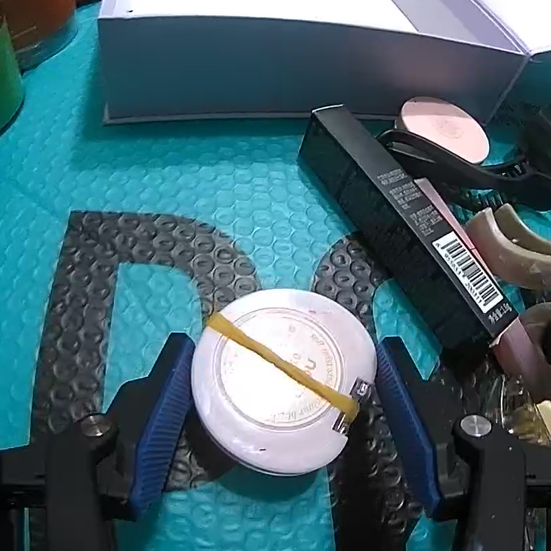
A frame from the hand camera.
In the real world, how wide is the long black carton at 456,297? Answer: Close to 3.1 cm.
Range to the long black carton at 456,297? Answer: That's 13.8 cm.
